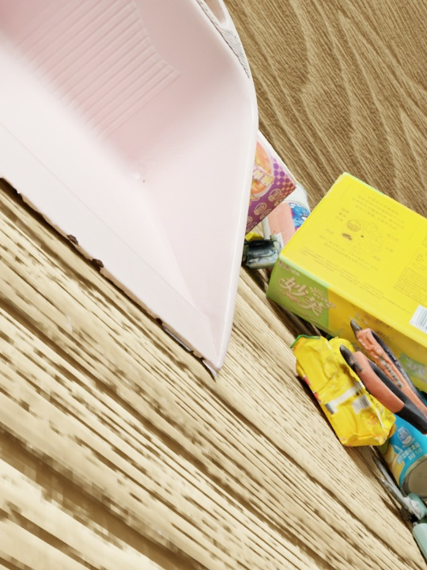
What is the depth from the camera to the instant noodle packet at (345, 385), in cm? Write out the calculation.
Opposite edges: (310, 336), (376, 445)
Real size parallel to the image plane ≈ 11.3 cm
Size in the image = √((376 - 310)² + (445 - 336)²) = 127 px
Focal length ≈ 730 px
Distance = focal length · real size / size in the image = 730 · 11.3 / 127 = 65.0 cm
